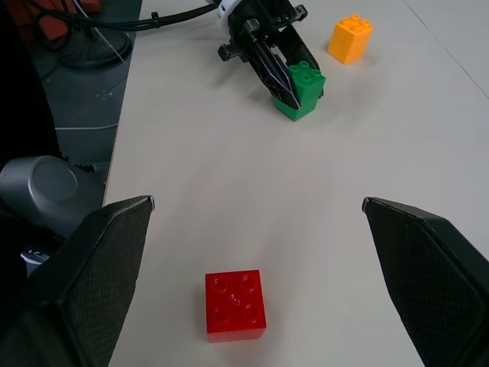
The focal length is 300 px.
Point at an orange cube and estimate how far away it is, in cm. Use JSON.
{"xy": [349, 39], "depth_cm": 31.4}
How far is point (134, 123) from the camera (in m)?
0.282
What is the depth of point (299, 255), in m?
0.207
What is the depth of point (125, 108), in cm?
29.2
